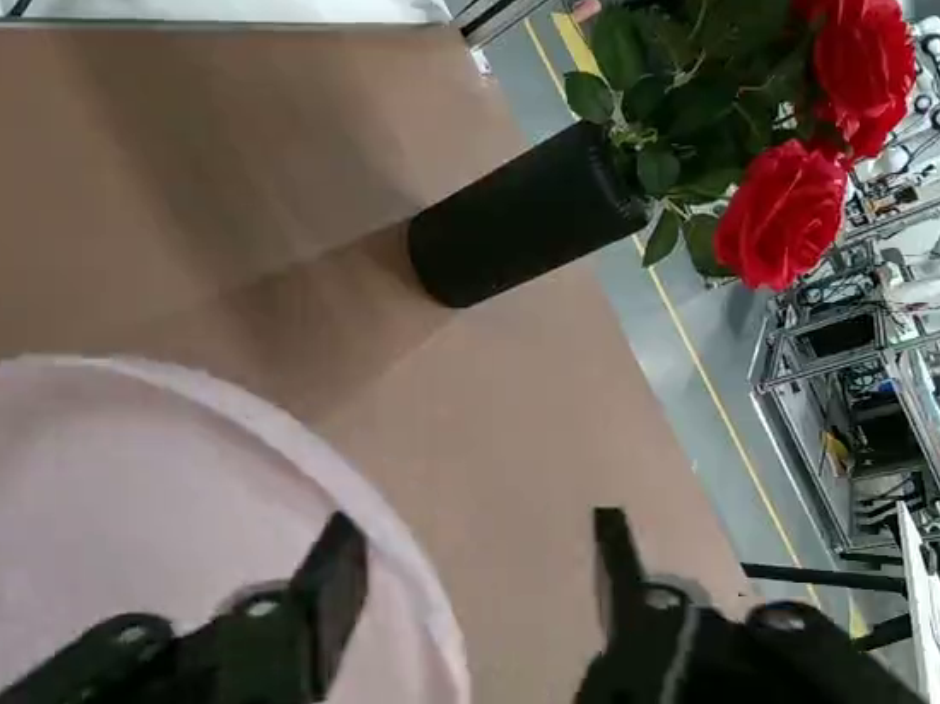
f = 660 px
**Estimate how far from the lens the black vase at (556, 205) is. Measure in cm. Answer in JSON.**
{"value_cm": 49.1}

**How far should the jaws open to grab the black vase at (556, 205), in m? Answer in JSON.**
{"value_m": 0.089}

